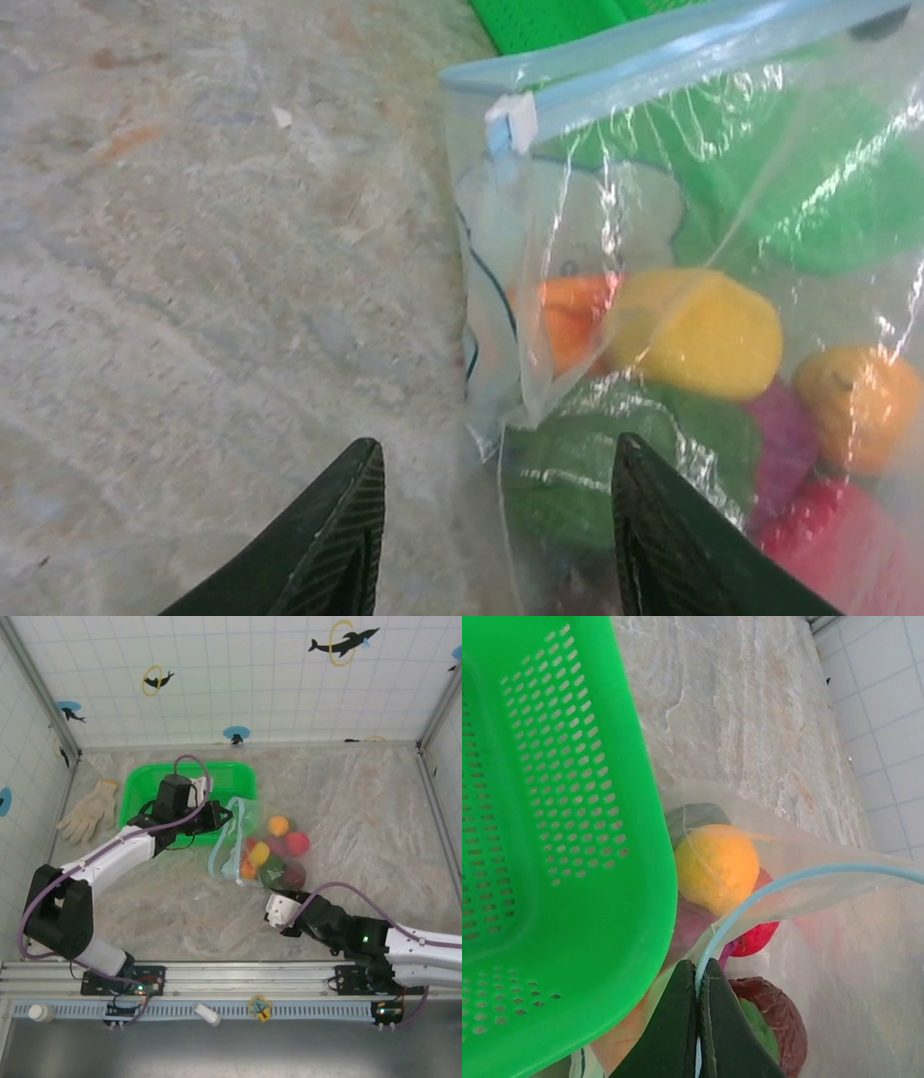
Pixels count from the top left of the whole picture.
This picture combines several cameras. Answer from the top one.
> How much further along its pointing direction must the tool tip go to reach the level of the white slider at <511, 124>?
Roughly 6.4 cm.
